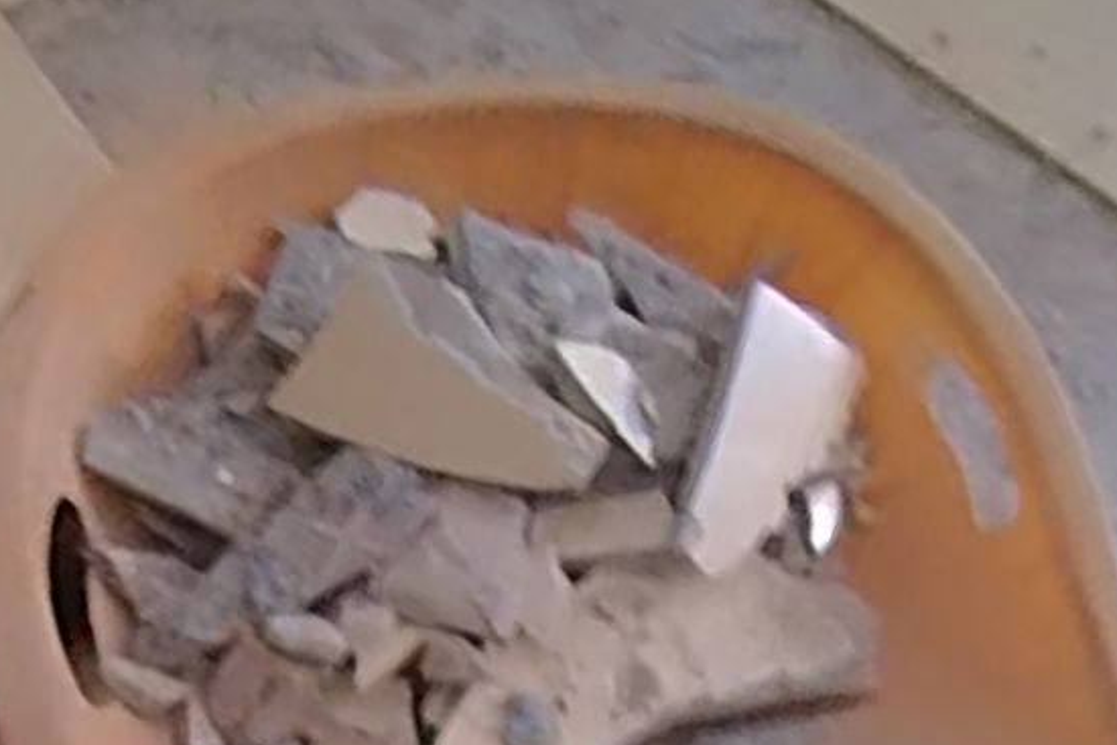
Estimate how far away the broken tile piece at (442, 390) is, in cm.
54.9
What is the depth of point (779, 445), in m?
0.575
